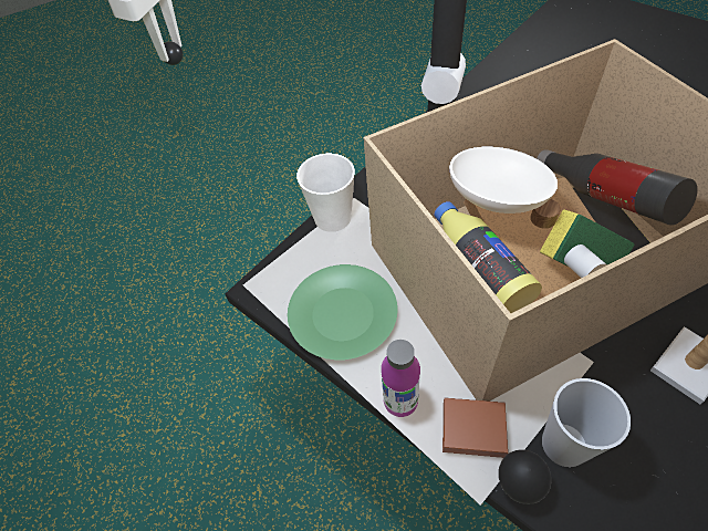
Q: Of point 357,418 and the plate at 342,312, which sits deeper in the scene?
A: point 357,418
Q: What's the spatial distance between the bottle at 626,185 and point 6,276?
A: around 188.8 centimeters
Q: need distance the plate at 342,312 to the bowl at 502,179
A: around 28.9 centimeters
Q: Let me know the depth of point 399,397.
A: around 60.2 centimeters
Q: how about point 429,43, is it farther than 120 centimeters from the camera
A: yes
Q: Estimate depth: the bottle at 626,185.
A: around 66.4 centimeters
Q: How far back from the lens is the bowl at 502,179?
A: around 67.3 centimeters
Q: Any idea how far point 395,516 is from point 97,422?
A: around 84.6 centimeters
